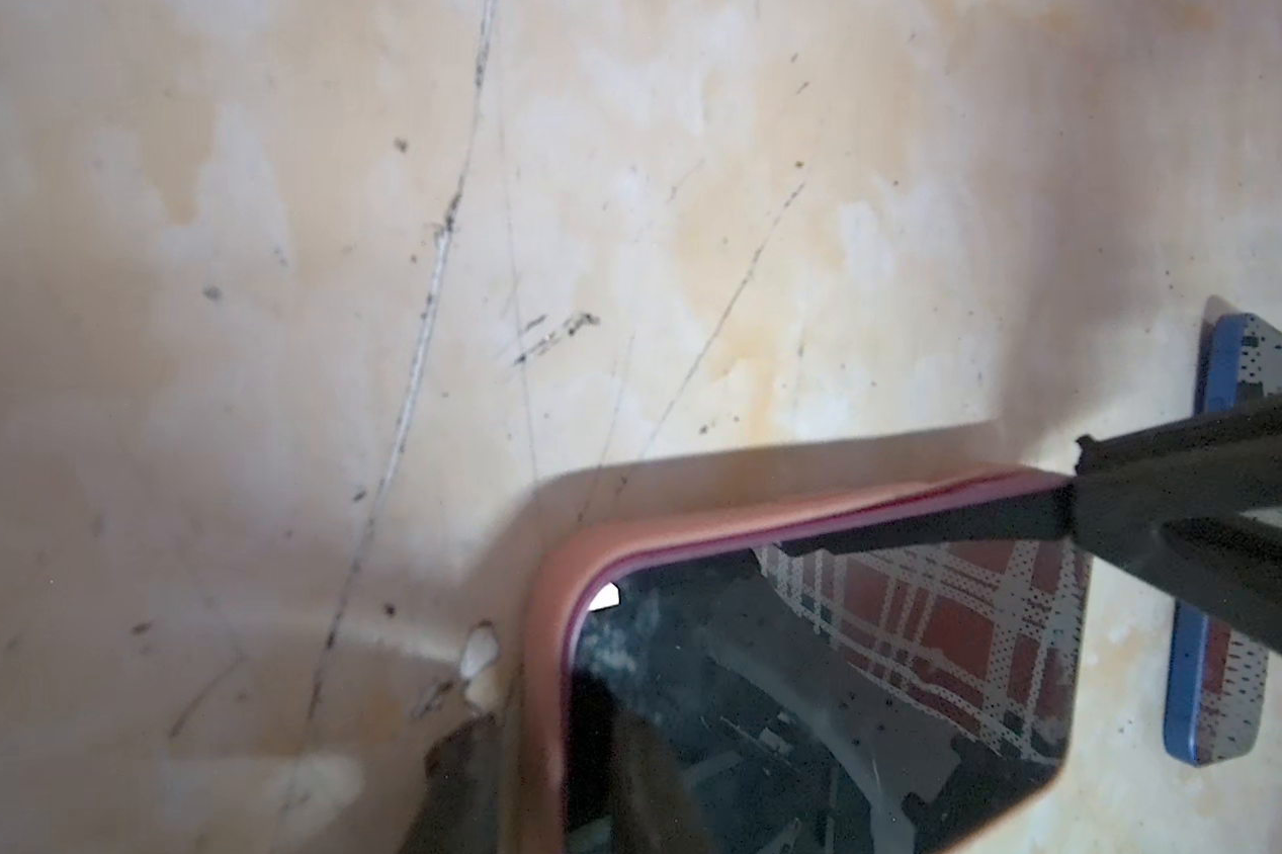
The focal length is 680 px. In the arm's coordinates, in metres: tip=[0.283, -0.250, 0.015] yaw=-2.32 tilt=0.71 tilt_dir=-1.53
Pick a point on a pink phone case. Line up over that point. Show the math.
Pink phone case: pixel (614, 549)
Spot straight below the gripper: (545, 769)
Offset right in the picture ≈ 0.012 m
Offset up in the picture ≈ 0.027 m
Picture right, in the arm's axes = (cos(yaw), sin(yaw)) = (cos(-2.32), sin(-2.32)) = (-0.681, -0.732)
Picture up, in the arm's axes = (-sin(yaw), cos(yaw)) = (0.732, -0.681)
Move = offset right × picture right + offset up × picture up = 0.012 × (-0.681, -0.732) + 0.027 × (0.732, -0.681) = (0.012, -0.027) m
Target = tip + move = (0.283, -0.250) + (0.012, -0.027) = (0.295, -0.277) m
Length of the move = √(0.012² + (-0.027)²) = 0.030 m
Already lined up (within 0.02 m)? 0.030 ≥ 0.02, so no
